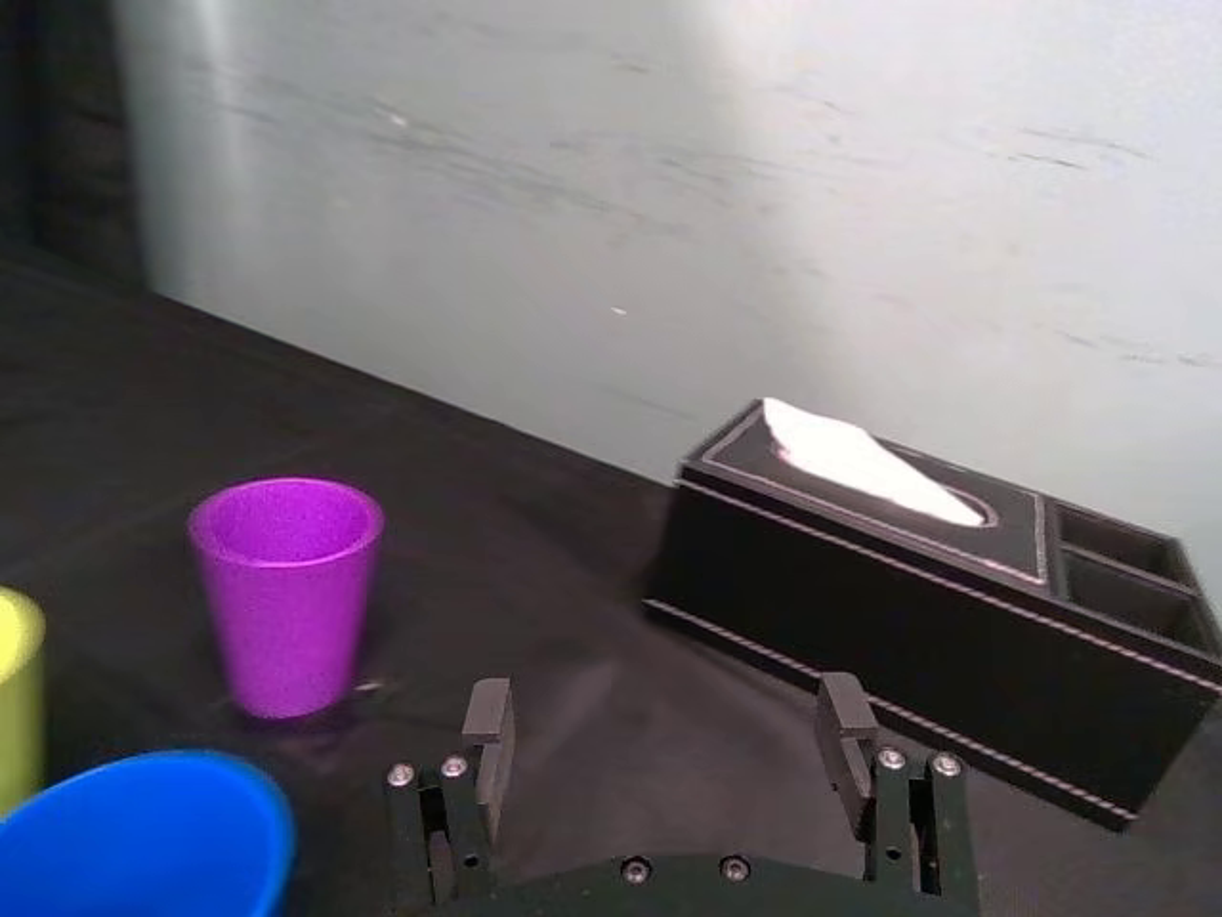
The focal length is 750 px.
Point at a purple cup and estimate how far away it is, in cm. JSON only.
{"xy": [289, 591], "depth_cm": 26.4}
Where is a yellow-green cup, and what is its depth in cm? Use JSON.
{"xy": [18, 700], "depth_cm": 20.8}
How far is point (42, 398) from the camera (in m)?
0.50
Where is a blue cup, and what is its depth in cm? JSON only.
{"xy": [146, 843], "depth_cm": 18.7}
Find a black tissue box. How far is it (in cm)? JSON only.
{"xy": [917, 591], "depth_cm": 33.0}
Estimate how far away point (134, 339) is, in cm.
61.4
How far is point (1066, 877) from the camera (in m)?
0.30
